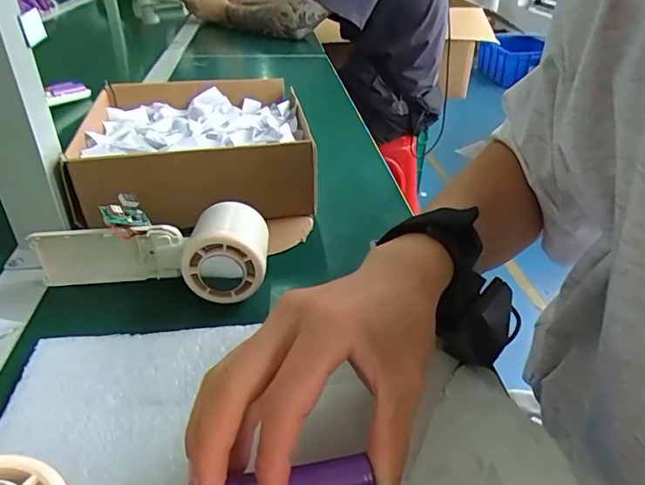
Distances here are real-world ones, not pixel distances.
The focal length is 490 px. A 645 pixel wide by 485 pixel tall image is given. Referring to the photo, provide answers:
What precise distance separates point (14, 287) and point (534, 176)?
388 millimetres

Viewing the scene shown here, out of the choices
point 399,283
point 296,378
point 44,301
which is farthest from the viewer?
point 44,301

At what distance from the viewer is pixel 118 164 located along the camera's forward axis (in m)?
0.383

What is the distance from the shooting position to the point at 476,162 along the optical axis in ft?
1.263

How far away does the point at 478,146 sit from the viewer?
8.360 ft

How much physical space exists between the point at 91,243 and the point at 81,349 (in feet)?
0.274

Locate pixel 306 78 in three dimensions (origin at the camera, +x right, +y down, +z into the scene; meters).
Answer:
(-0.034, -0.345, 1.035)

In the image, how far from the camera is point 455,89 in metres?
1.806

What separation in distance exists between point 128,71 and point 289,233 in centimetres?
222.9

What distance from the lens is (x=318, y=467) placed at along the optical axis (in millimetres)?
208

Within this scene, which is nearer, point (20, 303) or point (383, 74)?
point (20, 303)

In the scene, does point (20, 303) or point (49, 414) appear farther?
point (20, 303)

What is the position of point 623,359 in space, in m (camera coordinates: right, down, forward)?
(0.143, 0.056, 0.233)

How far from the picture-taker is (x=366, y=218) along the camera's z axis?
45.6cm

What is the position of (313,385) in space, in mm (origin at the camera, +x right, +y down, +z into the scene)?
(-4, 56, 191)

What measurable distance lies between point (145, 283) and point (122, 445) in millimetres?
143

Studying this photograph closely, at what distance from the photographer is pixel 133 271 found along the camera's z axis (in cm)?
36.3

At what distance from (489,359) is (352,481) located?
0.112 metres

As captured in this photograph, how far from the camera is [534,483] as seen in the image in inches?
8.94

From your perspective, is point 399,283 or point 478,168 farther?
point 478,168

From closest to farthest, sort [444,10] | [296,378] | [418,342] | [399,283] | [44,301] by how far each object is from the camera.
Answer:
[296,378]
[418,342]
[399,283]
[44,301]
[444,10]

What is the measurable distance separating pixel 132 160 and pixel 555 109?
0.991 feet

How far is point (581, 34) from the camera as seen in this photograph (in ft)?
0.833
